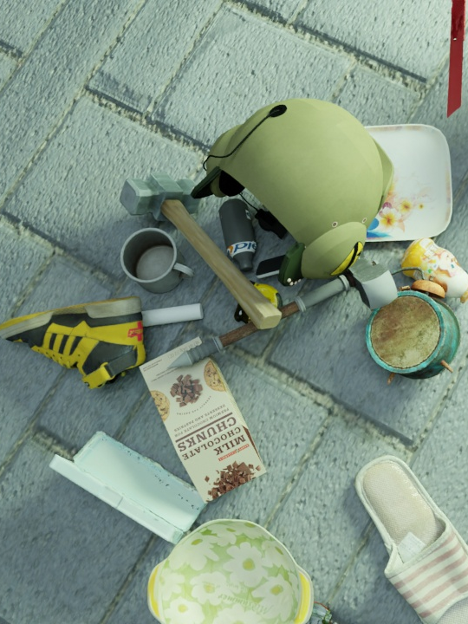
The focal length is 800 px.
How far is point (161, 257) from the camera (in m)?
1.146
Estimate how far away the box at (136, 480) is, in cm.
108.8
